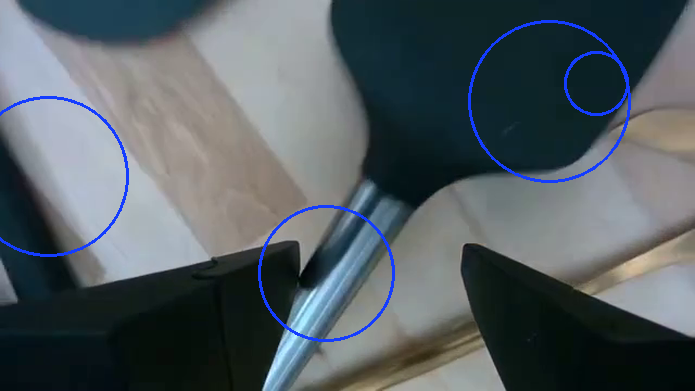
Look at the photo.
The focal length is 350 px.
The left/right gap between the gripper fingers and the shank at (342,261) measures 1.2 centimeters left.
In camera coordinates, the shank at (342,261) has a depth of 10.3 centimeters.
